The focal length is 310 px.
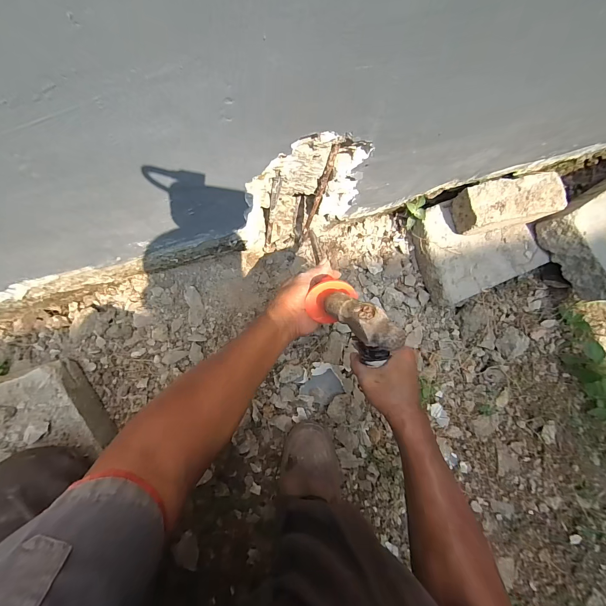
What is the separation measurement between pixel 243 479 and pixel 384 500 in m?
0.282

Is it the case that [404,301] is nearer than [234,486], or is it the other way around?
[234,486]

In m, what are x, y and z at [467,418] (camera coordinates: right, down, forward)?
(0.353, 0.249, 0.660)

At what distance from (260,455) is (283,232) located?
45.8cm

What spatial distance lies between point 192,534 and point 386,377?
479mm

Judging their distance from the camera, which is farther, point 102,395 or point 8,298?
point 102,395

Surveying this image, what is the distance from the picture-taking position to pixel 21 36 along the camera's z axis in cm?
16.2

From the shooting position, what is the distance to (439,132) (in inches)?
14.89

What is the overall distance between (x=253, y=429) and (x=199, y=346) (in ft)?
0.615

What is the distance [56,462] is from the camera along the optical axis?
0.395 metres

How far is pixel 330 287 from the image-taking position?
444 millimetres

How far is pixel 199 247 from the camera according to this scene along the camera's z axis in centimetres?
49.7

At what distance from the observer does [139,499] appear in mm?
224

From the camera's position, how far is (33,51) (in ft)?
0.558

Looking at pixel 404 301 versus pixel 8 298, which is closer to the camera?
pixel 8 298

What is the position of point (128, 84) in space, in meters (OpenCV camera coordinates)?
(-0.117, -0.147, 0.206)

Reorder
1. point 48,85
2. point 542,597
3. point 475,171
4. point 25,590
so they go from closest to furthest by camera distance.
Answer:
point 25,590 < point 48,85 < point 475,171 < point 542,597

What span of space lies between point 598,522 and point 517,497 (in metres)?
0.194

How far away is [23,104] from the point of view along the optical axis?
0.648 feet

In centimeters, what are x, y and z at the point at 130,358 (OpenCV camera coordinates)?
(-31.8, 10.2, 56.4)

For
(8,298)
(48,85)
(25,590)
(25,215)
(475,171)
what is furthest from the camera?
(475,171)

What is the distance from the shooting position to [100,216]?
0.341 meters

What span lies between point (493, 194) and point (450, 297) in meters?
0.202
